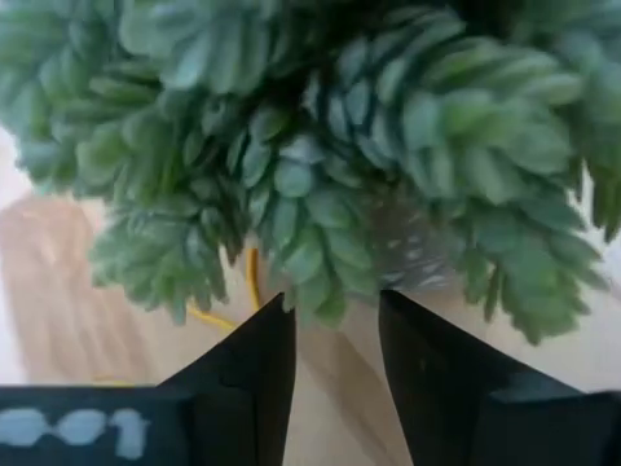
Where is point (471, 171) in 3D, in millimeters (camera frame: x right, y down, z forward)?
(20, -8, 53)

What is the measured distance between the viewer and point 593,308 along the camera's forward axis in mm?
123

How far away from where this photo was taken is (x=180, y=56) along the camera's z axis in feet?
0.18

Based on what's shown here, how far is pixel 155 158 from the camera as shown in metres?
0.06

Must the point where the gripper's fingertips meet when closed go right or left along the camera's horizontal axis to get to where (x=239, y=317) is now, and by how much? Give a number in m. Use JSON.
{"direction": "left", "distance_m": 0.033}

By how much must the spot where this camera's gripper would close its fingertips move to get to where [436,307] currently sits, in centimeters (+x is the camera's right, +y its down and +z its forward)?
(3.2, 0.4, 2.5)

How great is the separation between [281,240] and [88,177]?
1.17 inches

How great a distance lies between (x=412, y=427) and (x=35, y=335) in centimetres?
15.8

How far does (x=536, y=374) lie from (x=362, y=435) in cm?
7.0

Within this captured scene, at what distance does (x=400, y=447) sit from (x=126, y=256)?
91mm

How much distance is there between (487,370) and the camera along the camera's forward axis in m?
0.07

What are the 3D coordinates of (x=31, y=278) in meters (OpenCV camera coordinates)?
(-0.127, 0.021, 0.186)

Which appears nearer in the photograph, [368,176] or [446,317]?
[368,176]

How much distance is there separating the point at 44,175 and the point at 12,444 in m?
0.04

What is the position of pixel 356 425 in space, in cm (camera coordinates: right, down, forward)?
(1.4, 5.6, 12.2)

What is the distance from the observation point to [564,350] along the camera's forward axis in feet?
0.39

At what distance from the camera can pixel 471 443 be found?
6.2 cm

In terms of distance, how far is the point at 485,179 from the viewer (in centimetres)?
5.2

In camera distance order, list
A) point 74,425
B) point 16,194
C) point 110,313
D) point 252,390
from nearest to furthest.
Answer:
point 74,425, point 252,390, point 110,313, point 16,194

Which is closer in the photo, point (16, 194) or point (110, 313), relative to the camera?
point (110, 313)

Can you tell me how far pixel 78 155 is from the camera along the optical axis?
0.196ft

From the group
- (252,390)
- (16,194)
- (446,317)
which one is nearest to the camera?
(252,390)

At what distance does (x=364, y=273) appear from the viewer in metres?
0.06

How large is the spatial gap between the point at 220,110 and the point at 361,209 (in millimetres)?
25

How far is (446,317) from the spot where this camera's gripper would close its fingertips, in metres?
0.04

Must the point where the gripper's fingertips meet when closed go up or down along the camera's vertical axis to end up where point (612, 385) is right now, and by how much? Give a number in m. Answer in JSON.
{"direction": "down", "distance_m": 0.021}

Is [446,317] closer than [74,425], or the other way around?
[74,425]
